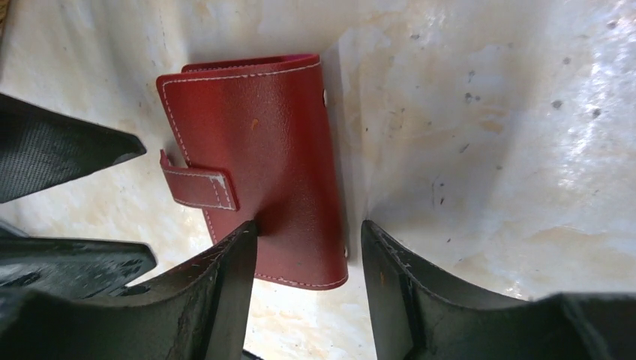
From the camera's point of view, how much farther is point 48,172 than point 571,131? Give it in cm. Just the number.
6.8

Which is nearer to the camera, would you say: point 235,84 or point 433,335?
point 433,335

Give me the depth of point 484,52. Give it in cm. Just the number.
10.0

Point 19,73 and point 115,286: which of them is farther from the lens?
point 19,73

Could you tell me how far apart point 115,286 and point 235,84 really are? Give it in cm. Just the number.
9.5

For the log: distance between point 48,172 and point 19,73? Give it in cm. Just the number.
13.1

